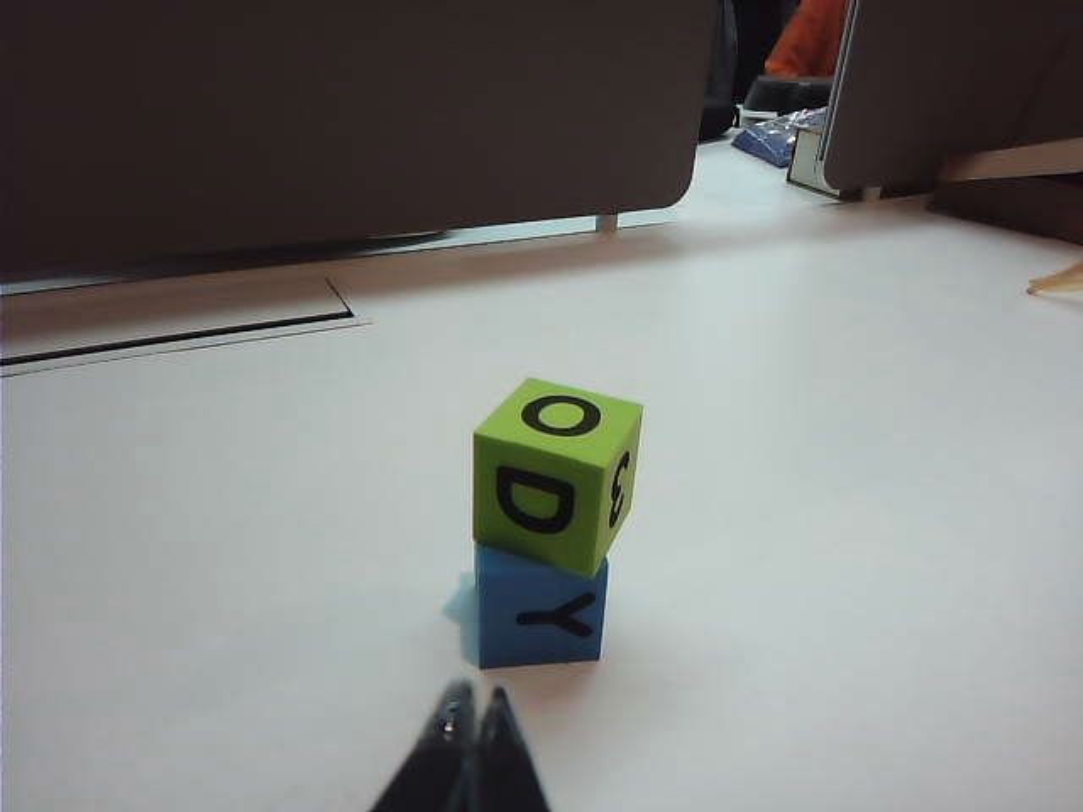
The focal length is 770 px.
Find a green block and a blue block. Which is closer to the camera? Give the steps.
Green block: pixel (559, 447), depth ≈ 27.2 cm
Blue block: pixel (544, 613), depth ≈ 30.1 cm
Compare the depths: 27.2 < 30.1
Answer: green block
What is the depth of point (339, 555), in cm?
36.9
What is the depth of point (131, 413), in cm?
47.4
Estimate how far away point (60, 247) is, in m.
0.607
